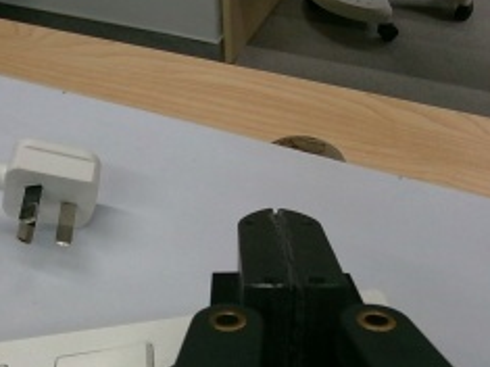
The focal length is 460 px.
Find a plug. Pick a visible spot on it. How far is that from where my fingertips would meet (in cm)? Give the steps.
Where the fingertips would meet: at (272, 245), depth ≈ 11.2 cm
Plug: at (51, 176), depth ≈ 17.8 cm
Forward = object depth - fingertip depth = 17.8 - 11.2 = 6.6 cm
Right of the fingertips ≈ -8.2 cm
Down from the fingertips ≈ -2.3 cm
Total distance = sqrt(forward^2 + right^2 + down^2) = sqrt(6.6^2 + (-8.2)^2 + (-2.3)^2) = 10.8 cm
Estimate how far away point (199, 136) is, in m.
0.25
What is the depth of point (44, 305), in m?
0.18
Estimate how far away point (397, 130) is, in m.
0.28
